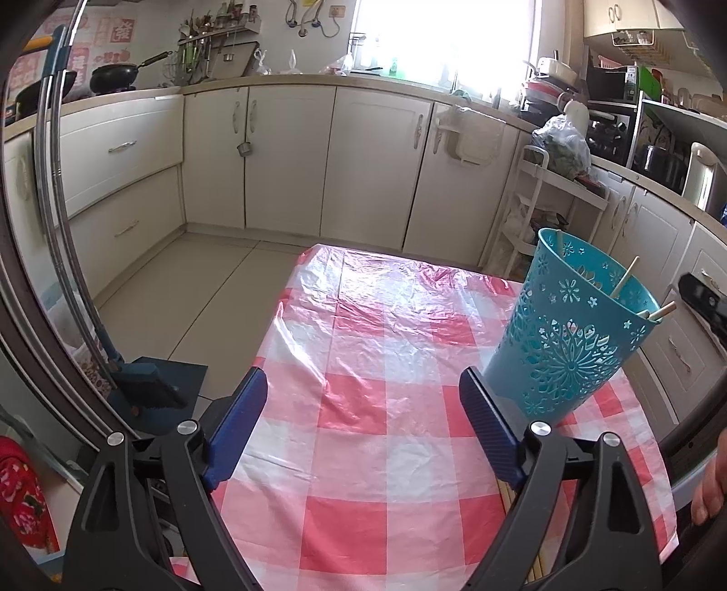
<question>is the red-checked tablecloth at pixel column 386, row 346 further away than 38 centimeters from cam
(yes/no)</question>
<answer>no</answer>
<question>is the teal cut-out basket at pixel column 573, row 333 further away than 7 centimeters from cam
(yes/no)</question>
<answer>yes</answer>
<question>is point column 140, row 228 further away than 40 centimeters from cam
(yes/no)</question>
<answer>yes</answer>
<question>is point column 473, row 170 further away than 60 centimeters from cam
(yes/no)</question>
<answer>yes</answer>
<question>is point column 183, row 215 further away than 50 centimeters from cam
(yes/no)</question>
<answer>yes</answer>
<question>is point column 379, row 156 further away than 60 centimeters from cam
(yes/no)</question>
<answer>yes</answer>
